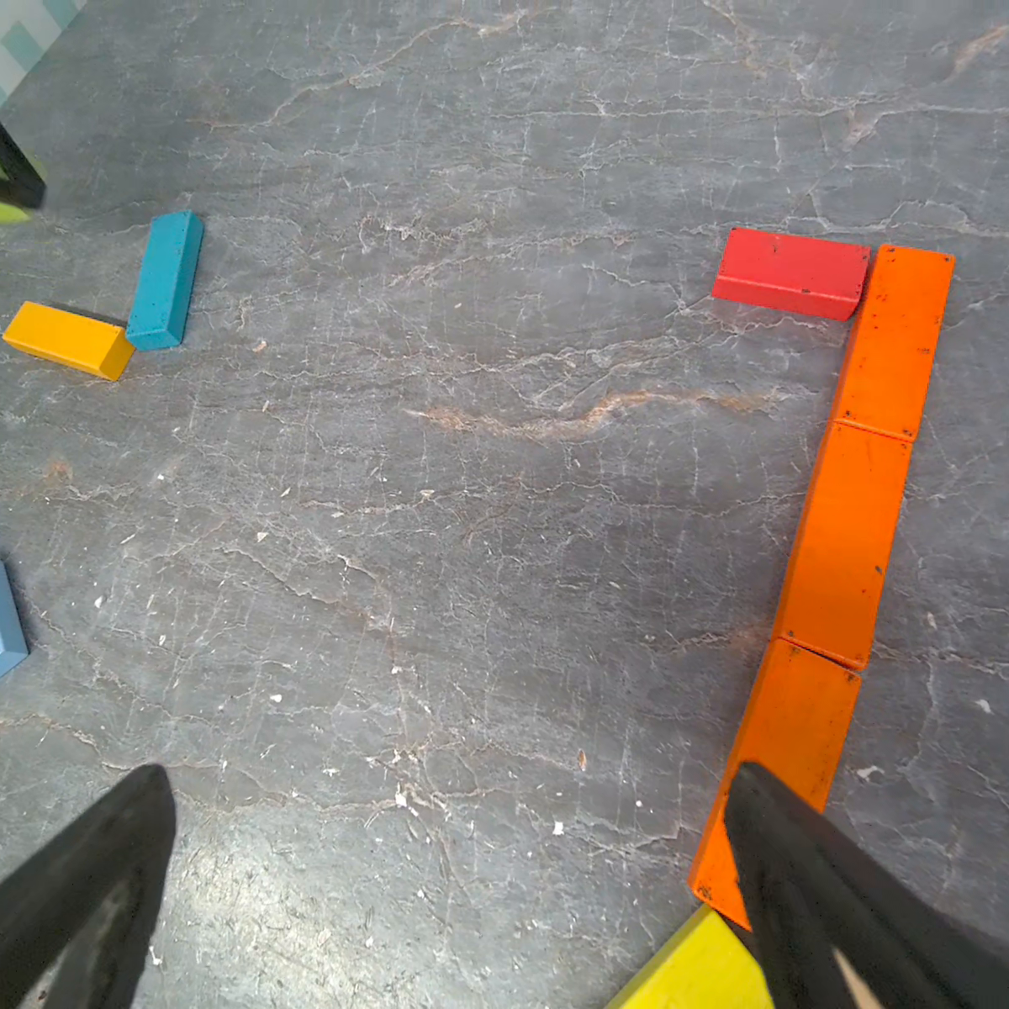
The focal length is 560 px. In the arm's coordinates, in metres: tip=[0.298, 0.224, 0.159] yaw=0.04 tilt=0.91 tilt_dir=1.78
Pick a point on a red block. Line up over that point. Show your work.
Red block: pixel (781, 271)
Going straight down, the gripper lands at: (531, 787)
Offset right in the picture ~ 0.129 m
Offset up in the picture ~ 0.203 m
Picture right, in the arm's axes = (cos(yaw), sin(yaw)) = (cos(0.04), sin(0.04)) = (0.999, 0.040)
Picture up, in the arm's axes = (-sin(yaw), cos(yaw)) = (-0.040, 0.999)
Move = offset right * picture right + offset up * picture up = 0.129 * (0.999, 0.040) + 0.203 * (-0.040, 0.999) = (0.121, 0.208) m
Goal = tip + move = (0.298, 0.224) + (0.121, 0.208) = (0.419, 0.432) m
Distance to move = sqrt(0.121**2 + 0.208**2) = 0.241 m
Already lined up (within 0.02 m)? 0.241 >= 0.02, so no
